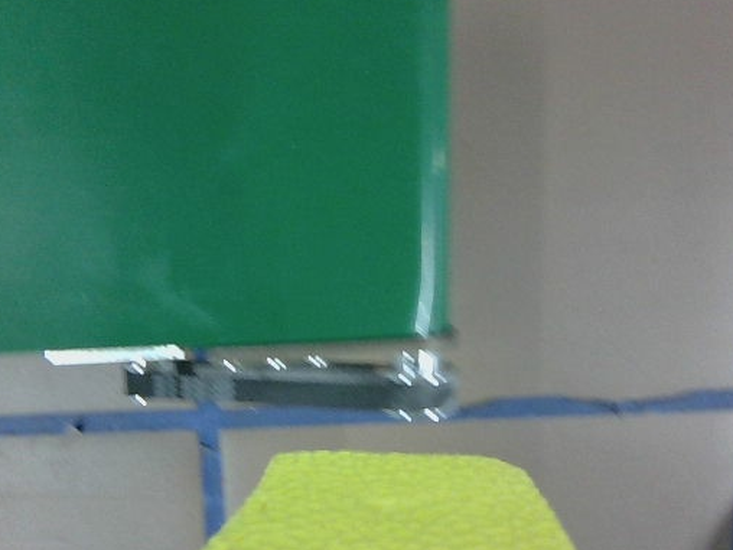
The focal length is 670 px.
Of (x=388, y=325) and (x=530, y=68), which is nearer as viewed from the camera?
(x=388, y=325)

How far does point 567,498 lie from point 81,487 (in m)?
0.222

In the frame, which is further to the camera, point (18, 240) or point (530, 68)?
point (530, 68)

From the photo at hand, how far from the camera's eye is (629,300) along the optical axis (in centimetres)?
29.1

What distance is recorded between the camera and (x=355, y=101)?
0.687 ft

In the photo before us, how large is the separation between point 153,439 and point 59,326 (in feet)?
0.326

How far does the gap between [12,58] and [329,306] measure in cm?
12.5

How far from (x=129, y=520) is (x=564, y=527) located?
0.658ft

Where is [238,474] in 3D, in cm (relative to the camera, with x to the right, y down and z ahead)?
(-5.8, 9.1, 29.8)

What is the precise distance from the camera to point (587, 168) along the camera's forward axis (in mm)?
283

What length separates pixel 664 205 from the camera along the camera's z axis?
28.6cm

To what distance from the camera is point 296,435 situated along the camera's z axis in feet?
0.973

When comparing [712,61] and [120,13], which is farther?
[712,61]

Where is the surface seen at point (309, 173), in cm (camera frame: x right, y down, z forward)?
(-1.8, -3.2, 21.2)

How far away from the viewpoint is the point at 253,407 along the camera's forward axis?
29.4 centimetres

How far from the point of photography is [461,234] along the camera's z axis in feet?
0.936

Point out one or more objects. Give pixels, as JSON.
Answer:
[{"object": "block", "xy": [394, 549]}]

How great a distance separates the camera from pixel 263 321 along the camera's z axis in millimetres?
218
